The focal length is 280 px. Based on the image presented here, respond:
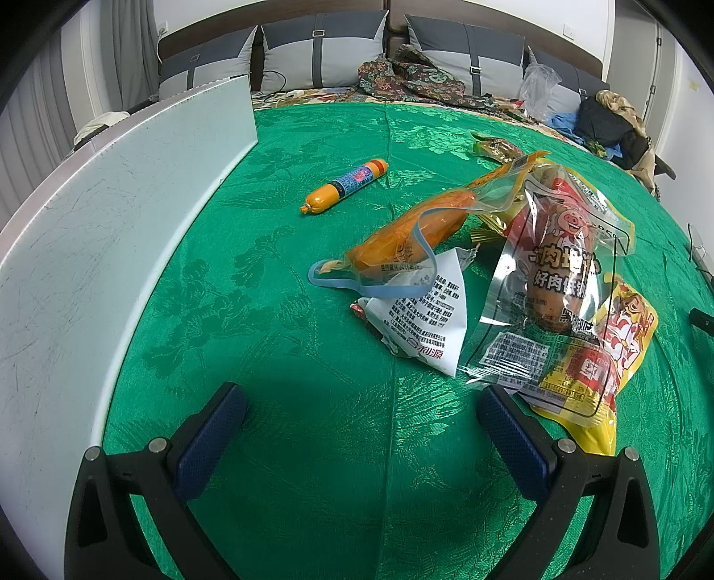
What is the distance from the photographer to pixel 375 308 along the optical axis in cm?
11.8

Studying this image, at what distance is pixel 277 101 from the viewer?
74.2 centimetres

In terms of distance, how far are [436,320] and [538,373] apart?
0.06 metres

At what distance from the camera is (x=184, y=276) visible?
6.10 inches

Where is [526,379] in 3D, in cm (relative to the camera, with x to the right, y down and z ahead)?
(7.4, 3.3, 10.4)

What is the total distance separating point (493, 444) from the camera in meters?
0.10

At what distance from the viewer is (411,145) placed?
10.83 inches

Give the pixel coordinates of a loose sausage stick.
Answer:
(344,186)

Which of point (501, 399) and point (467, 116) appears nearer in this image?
point (501, 399)

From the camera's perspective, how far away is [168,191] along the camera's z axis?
0.15m

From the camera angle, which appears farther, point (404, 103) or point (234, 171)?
point (404, 103)

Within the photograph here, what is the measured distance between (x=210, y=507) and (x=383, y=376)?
9.9cm

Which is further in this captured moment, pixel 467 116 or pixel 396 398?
pixel 467 116

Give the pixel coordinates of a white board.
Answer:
(98, 232)

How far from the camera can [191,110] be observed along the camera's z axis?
5.78 inches

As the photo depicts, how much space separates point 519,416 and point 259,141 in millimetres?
385

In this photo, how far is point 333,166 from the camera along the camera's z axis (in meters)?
0.24

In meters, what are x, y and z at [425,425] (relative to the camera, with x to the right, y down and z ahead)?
(0.027, 0.050, 0.105)

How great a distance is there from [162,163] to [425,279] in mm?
189
